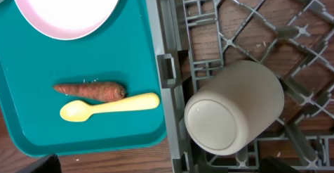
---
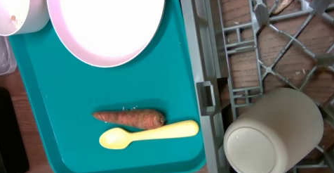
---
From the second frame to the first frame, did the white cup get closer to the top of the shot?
yes
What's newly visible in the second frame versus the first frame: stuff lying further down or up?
up
